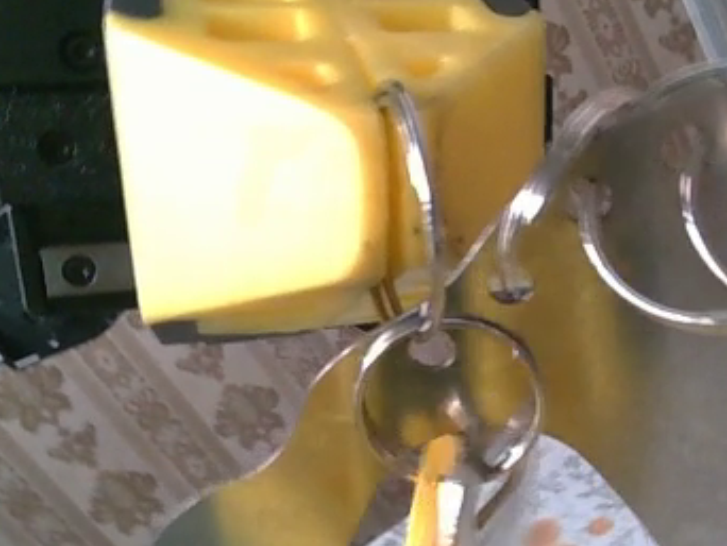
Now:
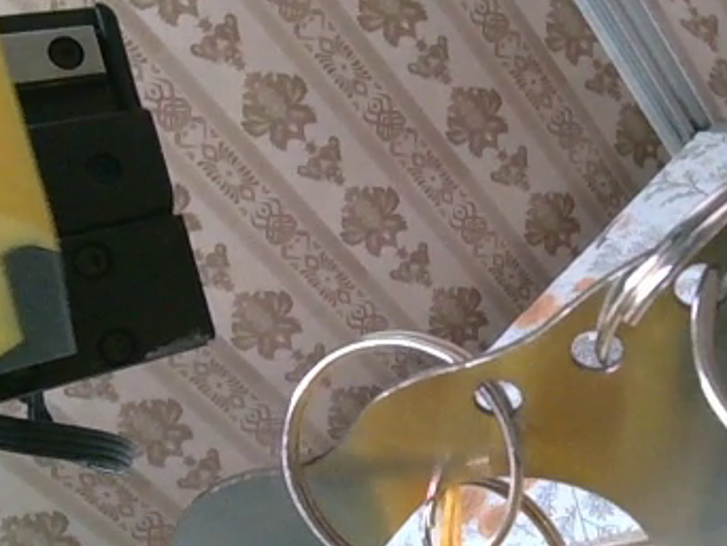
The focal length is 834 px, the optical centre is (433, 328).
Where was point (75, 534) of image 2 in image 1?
[160, 497]
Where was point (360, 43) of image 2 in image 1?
hidden
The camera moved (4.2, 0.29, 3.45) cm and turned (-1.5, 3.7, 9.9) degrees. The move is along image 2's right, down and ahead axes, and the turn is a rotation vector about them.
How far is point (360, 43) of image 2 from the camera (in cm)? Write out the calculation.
Same point in image 1: hidden, so can't triangulate
Estimated depth ≈ 75.3 cm
